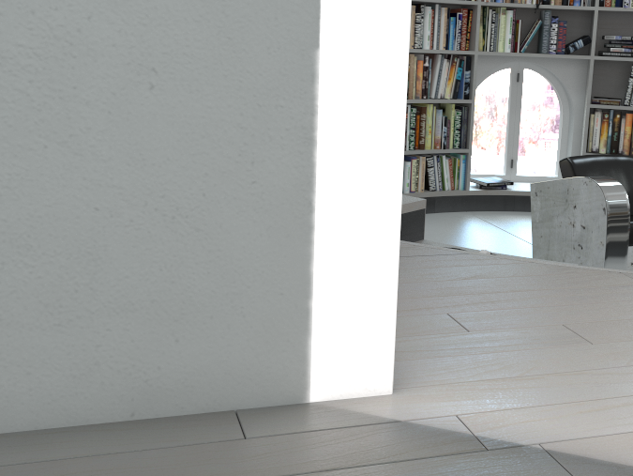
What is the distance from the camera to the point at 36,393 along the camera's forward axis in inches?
55.3

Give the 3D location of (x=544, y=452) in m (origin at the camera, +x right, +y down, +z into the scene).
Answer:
(0.37, 0.35, 1.36)

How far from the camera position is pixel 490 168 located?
1301 inches

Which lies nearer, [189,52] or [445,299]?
[189,52]

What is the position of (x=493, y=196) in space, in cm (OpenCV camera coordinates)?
(144, -33, 667)

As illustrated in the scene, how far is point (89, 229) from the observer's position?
4.47ft

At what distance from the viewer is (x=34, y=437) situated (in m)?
1.39

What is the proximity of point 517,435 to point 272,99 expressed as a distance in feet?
2.30

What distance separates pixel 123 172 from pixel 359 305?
48cm

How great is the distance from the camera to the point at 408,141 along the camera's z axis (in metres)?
6.35

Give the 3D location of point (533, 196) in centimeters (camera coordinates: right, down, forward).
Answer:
(129, -24, 487)

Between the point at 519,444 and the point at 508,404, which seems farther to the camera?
the point at 508,404

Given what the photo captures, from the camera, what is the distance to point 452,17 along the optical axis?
629cm

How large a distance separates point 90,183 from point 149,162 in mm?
97

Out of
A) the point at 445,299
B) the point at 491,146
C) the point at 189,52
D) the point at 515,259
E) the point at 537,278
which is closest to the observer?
the point at 189,52

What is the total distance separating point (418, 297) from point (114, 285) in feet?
3.17

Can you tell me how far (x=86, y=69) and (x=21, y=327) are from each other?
0.42 m

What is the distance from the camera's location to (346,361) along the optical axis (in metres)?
1.53

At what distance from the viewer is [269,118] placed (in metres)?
1.39

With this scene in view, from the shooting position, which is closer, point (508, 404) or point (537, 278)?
point (508, 404)

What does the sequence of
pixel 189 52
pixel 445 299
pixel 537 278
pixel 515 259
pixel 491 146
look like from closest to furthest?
pixel 189 52, pixel 445 299, pixel 537 278, pixel 515 259, pixel 491 146

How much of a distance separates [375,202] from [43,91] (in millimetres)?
574

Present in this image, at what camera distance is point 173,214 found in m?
1.39
